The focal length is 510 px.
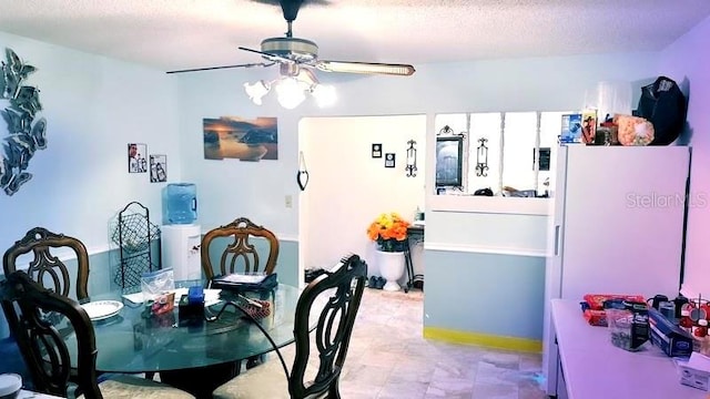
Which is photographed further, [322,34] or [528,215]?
[528,215]

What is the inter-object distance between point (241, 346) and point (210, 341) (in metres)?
0.14

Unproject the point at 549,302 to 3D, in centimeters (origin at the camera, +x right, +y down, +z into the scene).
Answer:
(114, 60, 296)

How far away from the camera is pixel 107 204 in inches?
151

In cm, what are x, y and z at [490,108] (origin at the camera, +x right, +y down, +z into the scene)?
(100, -67, 373)

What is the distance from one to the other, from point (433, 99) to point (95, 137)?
8.26 ft

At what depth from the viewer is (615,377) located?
1702 mm

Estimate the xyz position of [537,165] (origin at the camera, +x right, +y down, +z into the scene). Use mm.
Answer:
(1490, -276, 4129)

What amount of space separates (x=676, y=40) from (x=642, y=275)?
1.44 meters

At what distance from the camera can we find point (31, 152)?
10.6 feet

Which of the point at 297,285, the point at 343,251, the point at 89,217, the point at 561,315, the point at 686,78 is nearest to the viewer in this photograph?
the point at 561,315

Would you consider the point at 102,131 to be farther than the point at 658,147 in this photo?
Yes

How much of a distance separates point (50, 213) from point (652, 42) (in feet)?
13.2

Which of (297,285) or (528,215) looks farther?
(297,285)

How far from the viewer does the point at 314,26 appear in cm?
280

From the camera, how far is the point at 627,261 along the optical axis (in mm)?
2760

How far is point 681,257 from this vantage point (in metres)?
2.72

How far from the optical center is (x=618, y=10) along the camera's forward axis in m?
2.43

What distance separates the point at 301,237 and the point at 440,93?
5.52ft

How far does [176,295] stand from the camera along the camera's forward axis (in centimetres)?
262

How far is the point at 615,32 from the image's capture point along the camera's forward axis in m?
2.87

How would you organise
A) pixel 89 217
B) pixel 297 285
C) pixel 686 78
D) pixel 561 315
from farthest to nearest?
pixel 297 285, pixel 89 217, pixel 686 78, pixel 561 315

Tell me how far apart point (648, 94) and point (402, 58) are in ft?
5.20
